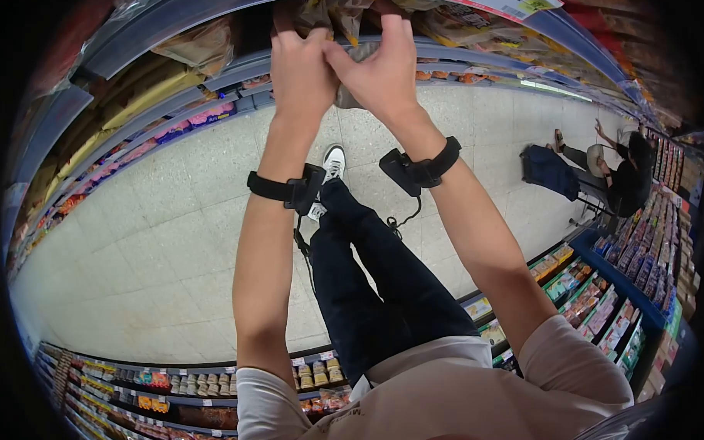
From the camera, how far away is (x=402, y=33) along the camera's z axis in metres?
0.188

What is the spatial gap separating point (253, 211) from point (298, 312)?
1313 mm

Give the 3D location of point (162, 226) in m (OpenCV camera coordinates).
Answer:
(-1.030, 0.036, 0.978)

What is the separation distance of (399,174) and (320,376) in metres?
1.676

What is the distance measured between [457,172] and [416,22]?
0.321 metres

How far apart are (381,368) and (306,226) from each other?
3.025 feet

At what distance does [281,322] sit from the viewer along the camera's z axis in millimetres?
275

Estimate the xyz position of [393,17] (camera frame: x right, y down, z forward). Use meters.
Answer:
(0.040, -0.213, 0.178)

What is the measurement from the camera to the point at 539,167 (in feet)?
4.029

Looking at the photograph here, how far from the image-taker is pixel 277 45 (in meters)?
0.221

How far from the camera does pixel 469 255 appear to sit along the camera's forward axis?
290 millimetres

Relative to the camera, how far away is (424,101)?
1.077 metres

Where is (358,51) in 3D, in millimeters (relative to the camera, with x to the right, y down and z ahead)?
(5, -188, 216)

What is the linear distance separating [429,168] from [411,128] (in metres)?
0.051

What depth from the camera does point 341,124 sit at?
1042 millimetres

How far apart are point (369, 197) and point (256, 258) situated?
101.8 centimetres

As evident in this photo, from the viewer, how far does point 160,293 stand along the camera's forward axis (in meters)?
1.111

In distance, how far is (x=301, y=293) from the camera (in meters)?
1.369
